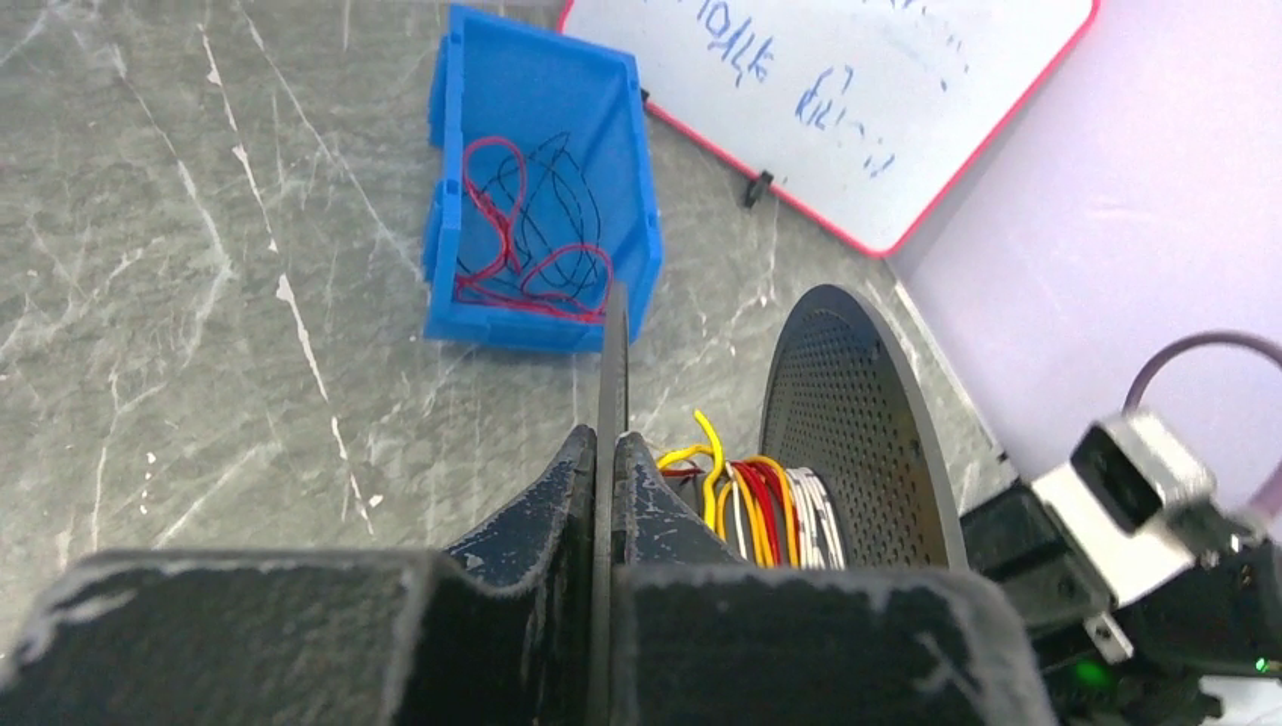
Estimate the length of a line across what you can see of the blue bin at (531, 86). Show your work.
Actual size ≈ 15.5 cm
Opposite edges: (441, 177), (653, 183)
Size in pixels = √((653 − 441)² + (183 − 177)²) = 212 px
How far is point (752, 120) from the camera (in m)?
0.657
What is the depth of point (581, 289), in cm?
55.5
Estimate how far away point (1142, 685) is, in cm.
34.4
